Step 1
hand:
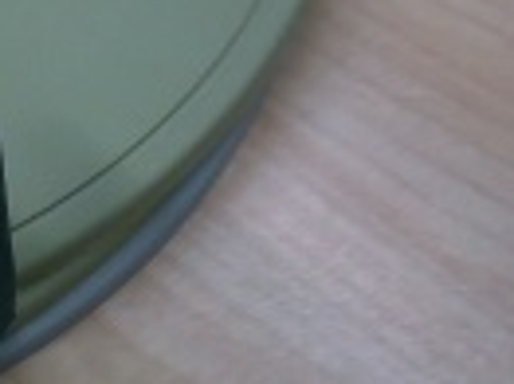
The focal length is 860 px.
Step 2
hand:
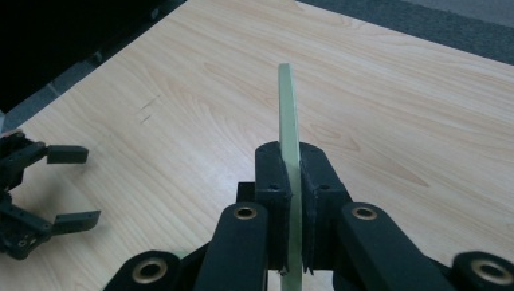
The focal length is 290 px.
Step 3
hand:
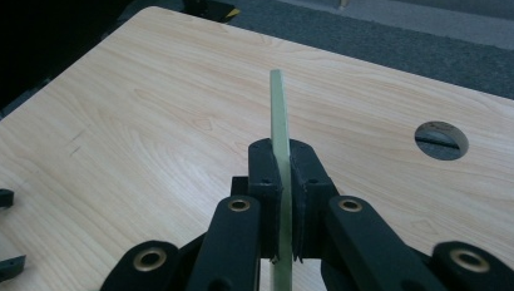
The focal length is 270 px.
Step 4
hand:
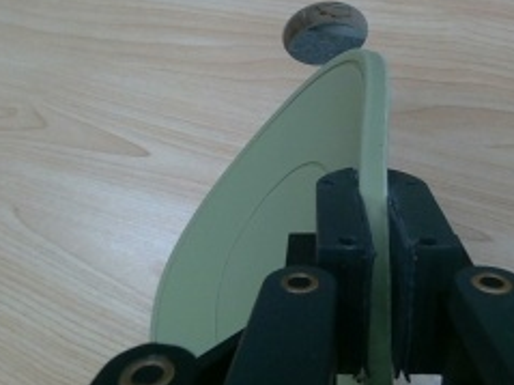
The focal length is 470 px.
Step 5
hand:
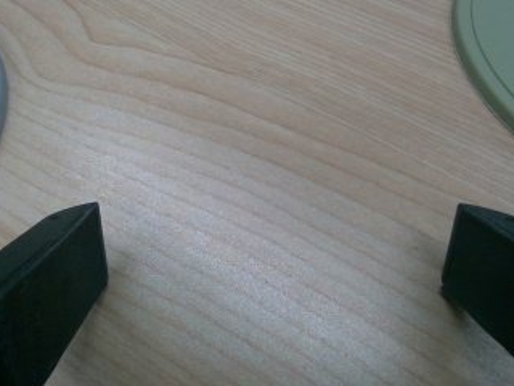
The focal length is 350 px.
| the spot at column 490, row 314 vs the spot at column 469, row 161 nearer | the spot at column 490, row 314 |
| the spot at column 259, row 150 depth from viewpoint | 11.5 cm |
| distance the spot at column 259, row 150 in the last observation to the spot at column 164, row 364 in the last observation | 6.8 cm |
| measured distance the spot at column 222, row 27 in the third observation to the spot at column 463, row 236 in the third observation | 42.5 cm |
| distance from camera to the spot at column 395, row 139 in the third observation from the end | 29.4 cm |
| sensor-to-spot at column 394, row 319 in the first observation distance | 11.6 cm |
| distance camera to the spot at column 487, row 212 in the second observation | 24.6 cm |
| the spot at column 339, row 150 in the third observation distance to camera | 29.7 cm |
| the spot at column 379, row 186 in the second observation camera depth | 27.8 cm |
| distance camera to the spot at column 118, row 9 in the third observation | 145.9 cm |
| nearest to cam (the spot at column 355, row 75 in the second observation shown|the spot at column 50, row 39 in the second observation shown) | the spot at column 355, row 75 in the second observation shown |
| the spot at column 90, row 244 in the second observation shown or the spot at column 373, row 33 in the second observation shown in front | the spot at column 90, row 244 in the second observation shown |
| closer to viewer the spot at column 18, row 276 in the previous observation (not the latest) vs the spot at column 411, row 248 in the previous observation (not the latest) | the spot at column 411, row 248 in the previous observation (not the latest) |
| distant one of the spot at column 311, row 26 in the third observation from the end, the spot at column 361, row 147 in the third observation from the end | the spot at column 311, row 26 in the third observation from the end |
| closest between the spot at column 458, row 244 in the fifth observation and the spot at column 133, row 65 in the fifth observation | the spot at column 458, row 244 in the fifth observation |
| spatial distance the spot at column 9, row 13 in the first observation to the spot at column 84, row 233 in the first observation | 3.6 cm |
